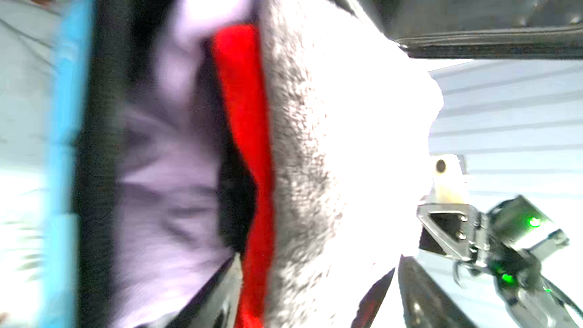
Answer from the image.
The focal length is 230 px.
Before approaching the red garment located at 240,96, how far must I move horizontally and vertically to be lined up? left 38 millimeters, then up 55 millimeters
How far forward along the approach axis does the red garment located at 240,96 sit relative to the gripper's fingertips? around 52 millimeters
